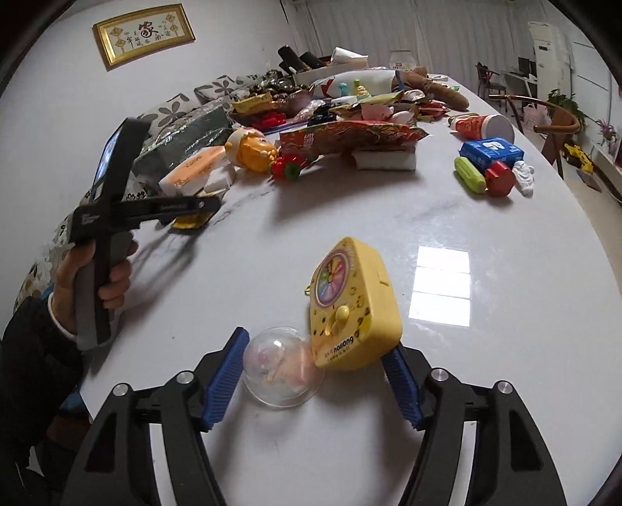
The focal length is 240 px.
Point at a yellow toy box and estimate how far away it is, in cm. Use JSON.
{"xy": [355, 313], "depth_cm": 9.3}
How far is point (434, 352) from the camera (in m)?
0.111
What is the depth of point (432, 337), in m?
0.116
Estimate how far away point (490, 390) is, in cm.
6.2
